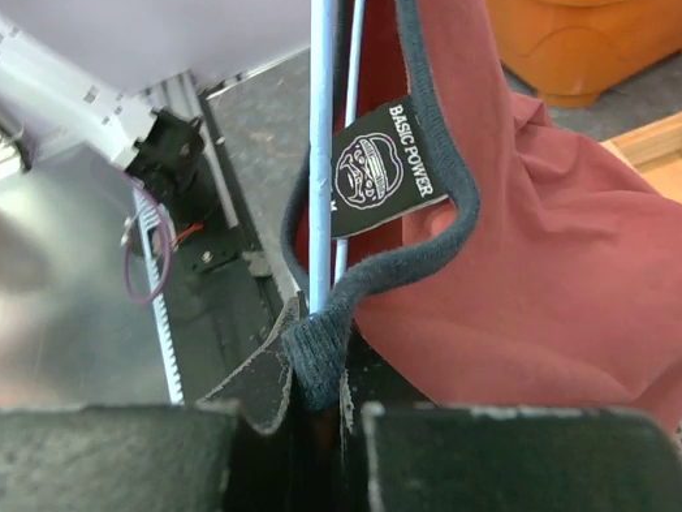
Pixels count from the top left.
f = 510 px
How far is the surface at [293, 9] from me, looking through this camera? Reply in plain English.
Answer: The surface at [293, 9] appears at a camera distance of 82.6 cm.
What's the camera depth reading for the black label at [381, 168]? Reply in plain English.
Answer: Relative to the camera, the black label at [381, 168] sits at a depth of 16.1 cm.
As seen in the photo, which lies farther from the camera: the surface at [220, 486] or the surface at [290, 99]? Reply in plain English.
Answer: Checking the surface at [220, 486] against the surface at [290, 99], the farther from the camera turns out to be the surface at [290, 99].
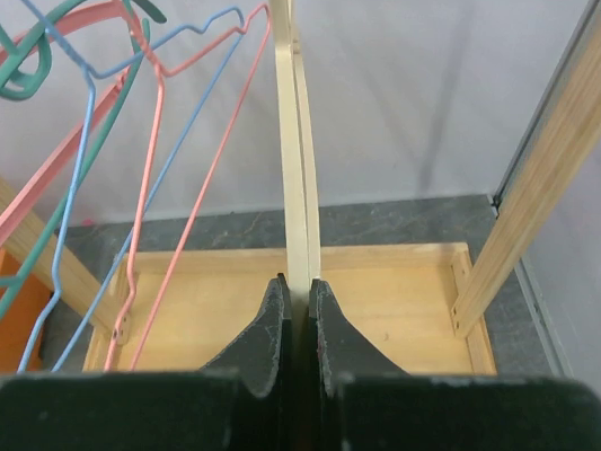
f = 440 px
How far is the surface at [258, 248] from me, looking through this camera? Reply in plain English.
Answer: The surface at [258, 248] appears at a camera distance of 71.7 cm.
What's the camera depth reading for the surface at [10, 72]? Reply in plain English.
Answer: Relative to the camera, the surface at [10, 72] sits at a depth of 28.5 cm.
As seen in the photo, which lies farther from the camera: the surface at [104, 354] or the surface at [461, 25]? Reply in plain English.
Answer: Checking the surface at [104, 354] against the surface at [461, 25], the farther from the camera turns out to be the surface at [104, 354].
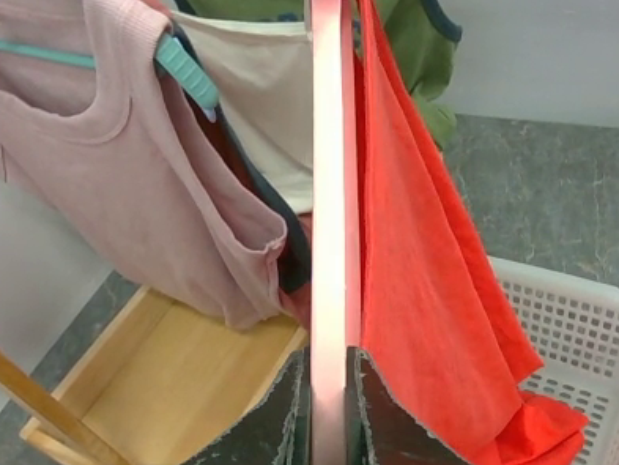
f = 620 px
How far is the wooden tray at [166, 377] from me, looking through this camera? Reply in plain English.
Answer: The wooden tray at [166, 377] appears at a camera distance of 70.3 cm.
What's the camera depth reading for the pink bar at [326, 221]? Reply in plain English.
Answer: Relative to the camera, the pink bar at [326, 221] sits at a depth of 13.9 cm.
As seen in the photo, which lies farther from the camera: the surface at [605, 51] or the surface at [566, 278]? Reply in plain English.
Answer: Checking the surface at [605, 51] against the surface at [566, 278], the farther from the camera turns out to be the surface at [605, 51].
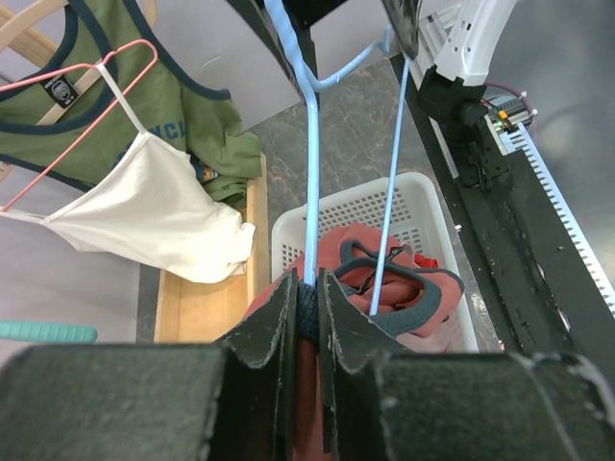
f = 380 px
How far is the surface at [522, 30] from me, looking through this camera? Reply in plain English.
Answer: The surface at [522, 30] appears at a camera distance of 66.9 cm.
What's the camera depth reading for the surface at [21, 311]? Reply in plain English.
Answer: Relative to the camera, the surface at [21, 311] sits at a depth of 65.6 cm.
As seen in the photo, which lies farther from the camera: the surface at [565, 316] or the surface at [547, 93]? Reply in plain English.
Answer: Checking the surface at [565, 316] against the surface at [547, 93], the farther from the camera turns out to be the surface at [547, 93].
